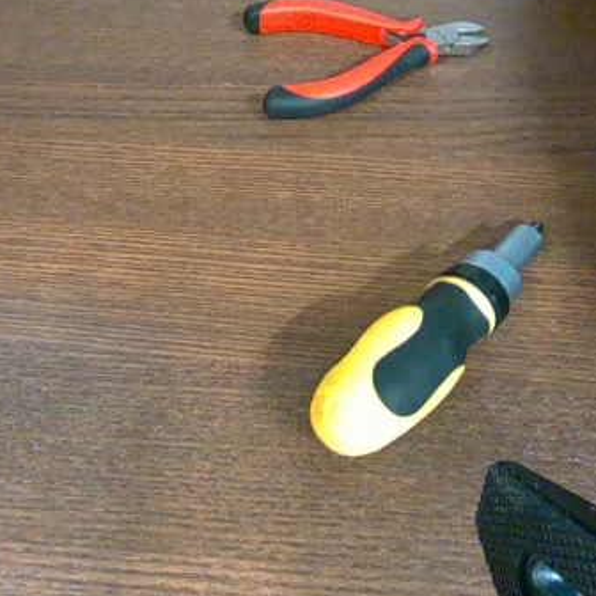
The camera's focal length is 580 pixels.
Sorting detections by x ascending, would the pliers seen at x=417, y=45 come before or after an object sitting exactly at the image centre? after
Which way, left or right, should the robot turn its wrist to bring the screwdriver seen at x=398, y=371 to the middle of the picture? right
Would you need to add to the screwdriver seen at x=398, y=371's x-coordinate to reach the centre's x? no
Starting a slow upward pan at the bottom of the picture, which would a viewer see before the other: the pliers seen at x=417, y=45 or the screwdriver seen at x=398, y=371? the screwdriver
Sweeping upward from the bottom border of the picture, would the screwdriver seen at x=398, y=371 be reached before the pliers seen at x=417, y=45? yes
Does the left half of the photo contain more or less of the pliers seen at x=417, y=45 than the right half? less
